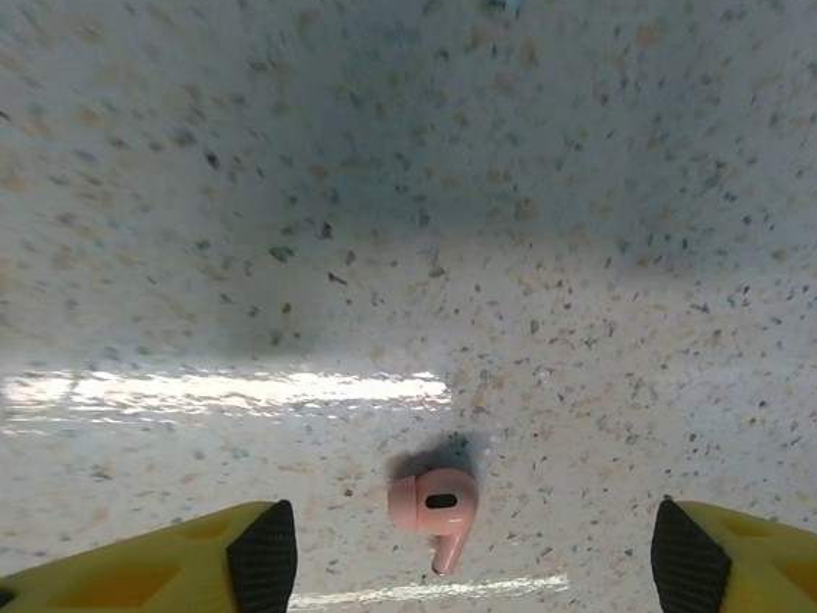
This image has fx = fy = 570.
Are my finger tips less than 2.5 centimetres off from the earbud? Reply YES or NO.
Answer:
NO.
